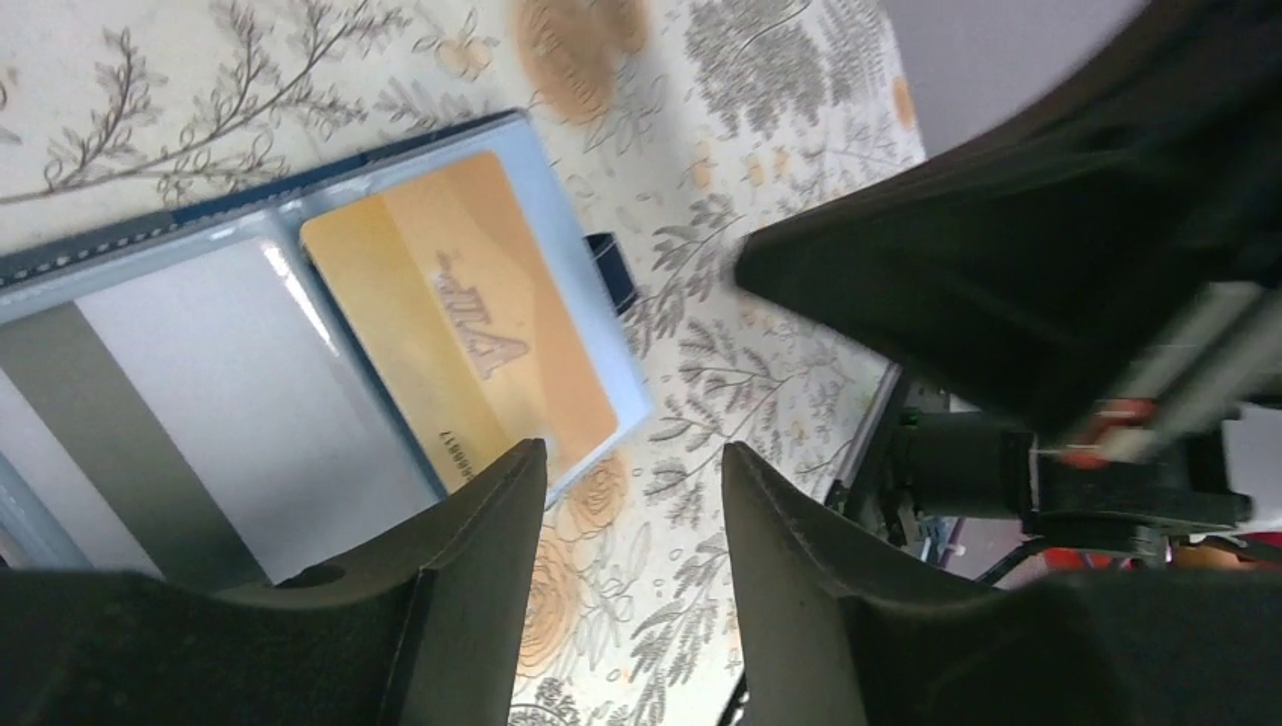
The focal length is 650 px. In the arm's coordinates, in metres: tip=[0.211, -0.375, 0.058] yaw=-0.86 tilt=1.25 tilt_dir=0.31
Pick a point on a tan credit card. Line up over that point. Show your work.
Tan credit card: at (425, 253)
Going straight down, the gripper lands at: (497, 458)
Error right in the image ≈ -0.036 m
Error up in the image ≈ 0.046 m
Image right, in the arm's axes = (cos(yaw), sin(yaw)) = (cos(-0.86), sin(-0.86)) = (0.652, -0.758)
Image up, in the arm's axes = (-sin(yaw), cos(yaw)) = (0.758, 0.652)
Move = error right × image right + error up × image up = -0.036 × (0.652, -0.758) + 0.046 × (0.758, 0.652) = (0.011, 0.057) m
Target = tip + move = (0.211, -0.375) + (0.011, 0.057) = (0.222, -0.318) m
Distance to move = √(0.011² + 0.057²) = 0.058 m
Lined up already (within 0.02 m)? 0.058 ≥ 0.02, so no
